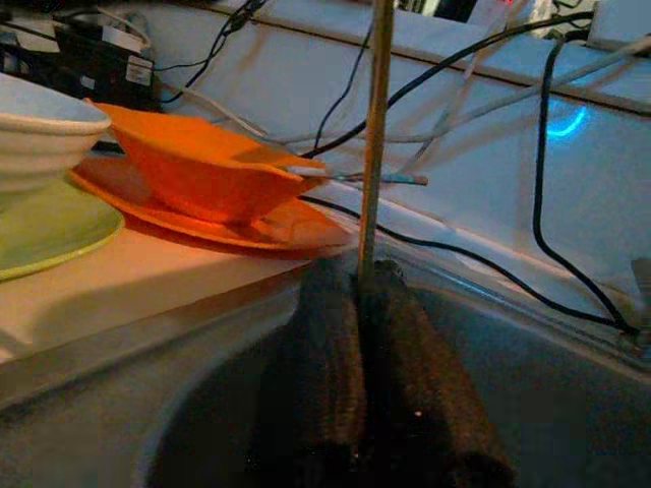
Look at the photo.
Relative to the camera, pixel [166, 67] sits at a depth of 62.2 cm.
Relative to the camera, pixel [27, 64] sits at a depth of 54.4 cm.
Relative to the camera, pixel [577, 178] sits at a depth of 40.3 cm.
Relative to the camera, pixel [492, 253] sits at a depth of 44.3 cm.
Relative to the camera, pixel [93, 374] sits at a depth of 14.0 cm.
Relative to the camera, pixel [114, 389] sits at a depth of 13.7 cm.
